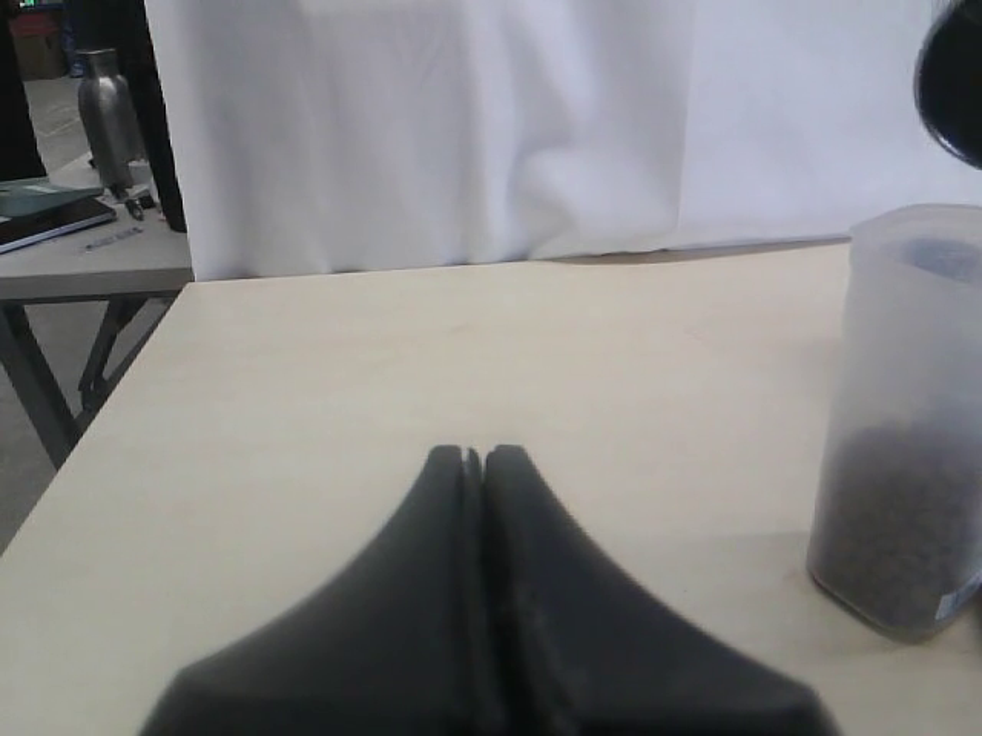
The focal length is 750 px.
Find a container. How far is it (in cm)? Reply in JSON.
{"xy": [904, 414], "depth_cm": 25.8}
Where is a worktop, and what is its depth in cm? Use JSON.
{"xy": [508, 354], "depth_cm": 53.6}
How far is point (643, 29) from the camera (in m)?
0.583
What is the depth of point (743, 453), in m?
0.427
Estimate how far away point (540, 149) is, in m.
0.629
